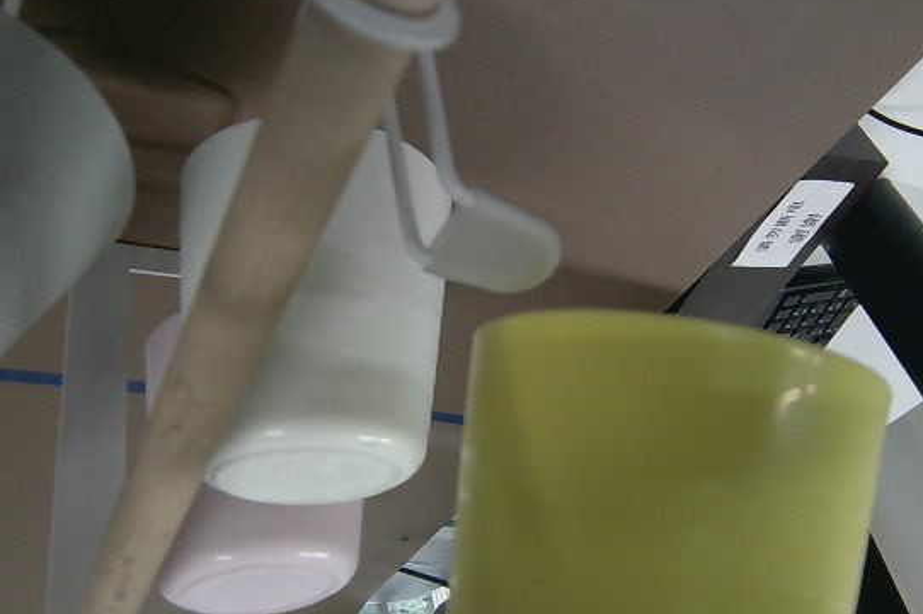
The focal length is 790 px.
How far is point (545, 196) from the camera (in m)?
0.374
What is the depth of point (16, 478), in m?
0.424
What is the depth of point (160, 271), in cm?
33.1
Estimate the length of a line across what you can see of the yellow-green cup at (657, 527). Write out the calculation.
Real size ≈ 7.0 cm
Endpoints: (458, 510), (865, 546)
Size in the image = √((865 - 458)² + (546 - 510)²) = 409 px
